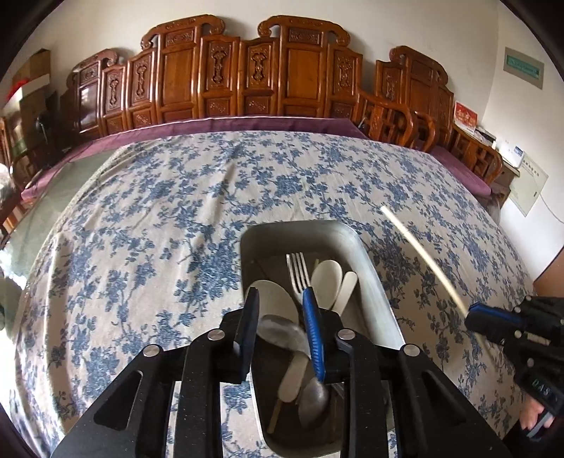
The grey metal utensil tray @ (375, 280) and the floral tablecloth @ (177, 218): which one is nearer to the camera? The grey metal utensil tray
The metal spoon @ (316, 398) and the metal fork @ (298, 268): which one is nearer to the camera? The metal spoon
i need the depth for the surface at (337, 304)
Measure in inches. 7.9 inches
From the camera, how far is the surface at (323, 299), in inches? 8.1 inches
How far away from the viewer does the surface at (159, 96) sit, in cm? 88.6 centimeters
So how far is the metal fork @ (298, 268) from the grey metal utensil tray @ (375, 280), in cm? 7.5 centimeters
